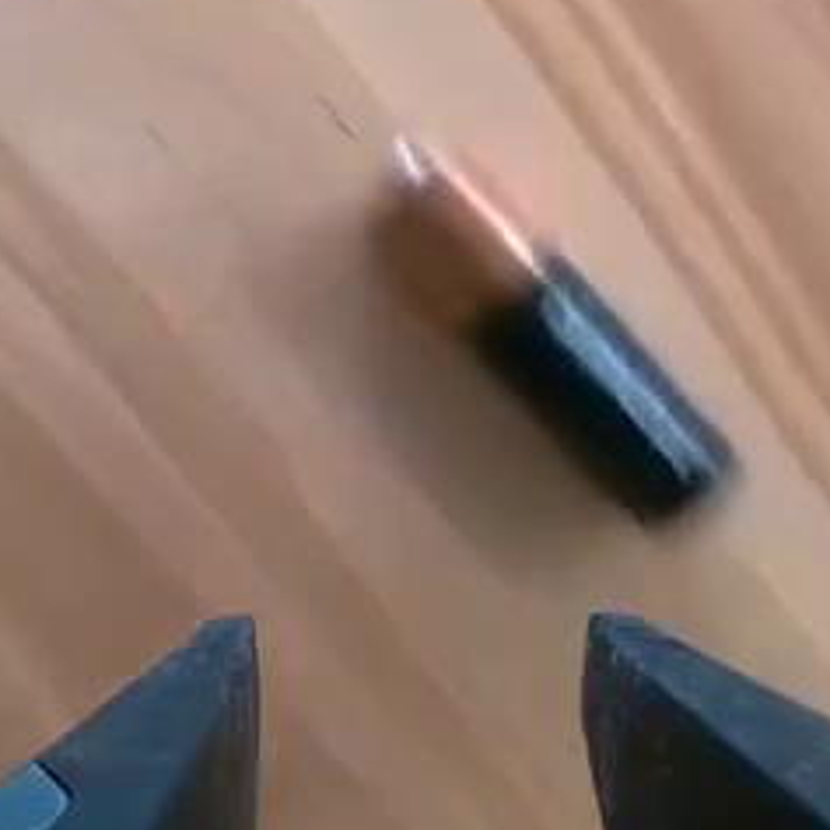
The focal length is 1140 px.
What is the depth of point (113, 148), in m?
0.127
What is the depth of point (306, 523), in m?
0.131
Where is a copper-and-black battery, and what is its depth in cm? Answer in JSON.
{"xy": [492, 274], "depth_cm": 12.5}
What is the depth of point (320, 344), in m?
0.130
